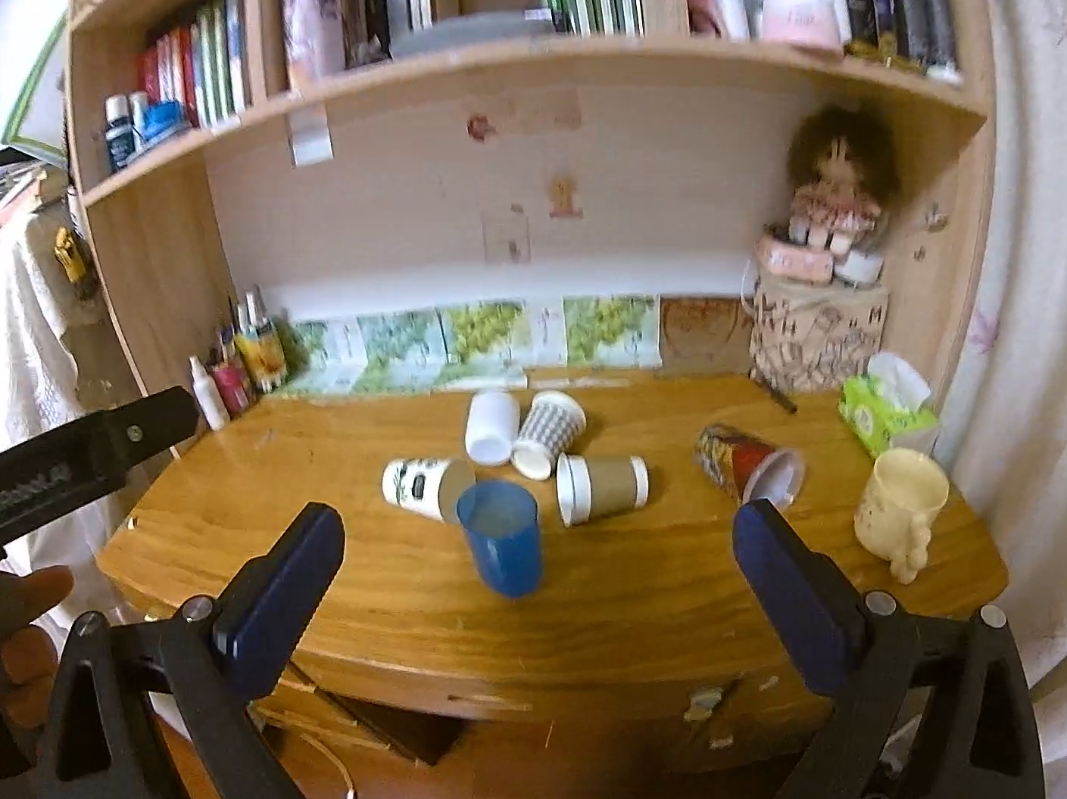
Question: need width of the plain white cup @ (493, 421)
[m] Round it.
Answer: 0.06 meters

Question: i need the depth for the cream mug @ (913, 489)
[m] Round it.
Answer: 0.36 meters

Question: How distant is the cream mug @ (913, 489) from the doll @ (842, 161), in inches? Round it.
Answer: 17 inches

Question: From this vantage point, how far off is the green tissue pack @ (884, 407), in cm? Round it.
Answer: 47 centimeters

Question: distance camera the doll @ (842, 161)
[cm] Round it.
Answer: 50 centimeters

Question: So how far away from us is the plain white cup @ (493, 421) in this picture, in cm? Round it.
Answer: 56 centimeters

